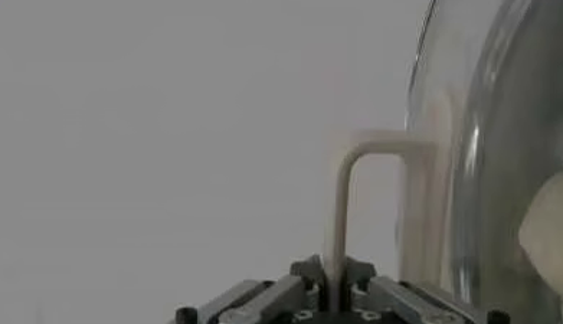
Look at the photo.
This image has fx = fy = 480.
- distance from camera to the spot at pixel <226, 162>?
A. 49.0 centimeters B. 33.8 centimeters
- A.
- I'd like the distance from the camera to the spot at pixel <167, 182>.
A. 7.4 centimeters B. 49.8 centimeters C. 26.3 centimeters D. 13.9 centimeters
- B.
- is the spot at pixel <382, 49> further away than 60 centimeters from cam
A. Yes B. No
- B.
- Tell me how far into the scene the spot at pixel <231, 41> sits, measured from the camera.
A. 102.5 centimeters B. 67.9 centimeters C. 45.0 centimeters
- C.
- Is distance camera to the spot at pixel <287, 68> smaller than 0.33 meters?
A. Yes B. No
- B.
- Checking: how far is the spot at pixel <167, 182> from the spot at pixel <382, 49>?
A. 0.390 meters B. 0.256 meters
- B.
